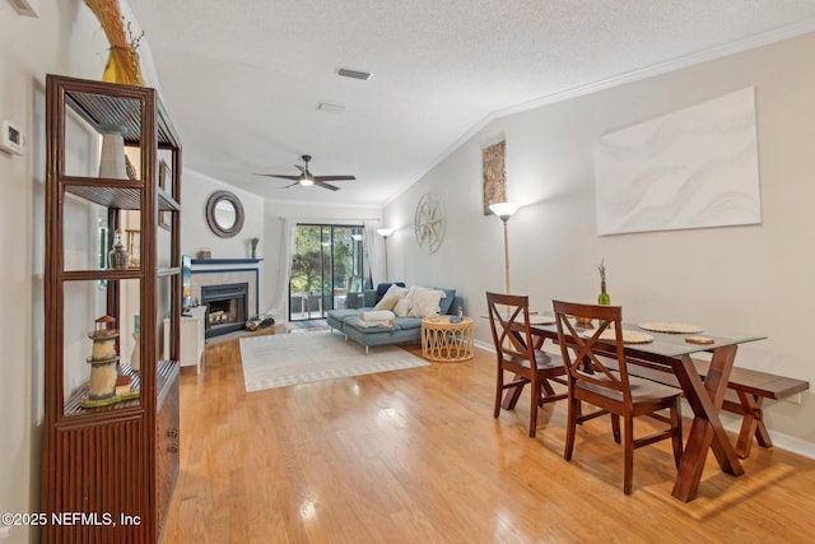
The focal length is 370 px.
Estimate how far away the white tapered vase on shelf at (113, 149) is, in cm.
148.1
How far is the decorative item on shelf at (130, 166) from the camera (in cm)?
185.2
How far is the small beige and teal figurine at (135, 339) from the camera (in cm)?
236.5
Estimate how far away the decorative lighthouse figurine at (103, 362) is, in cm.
143.6
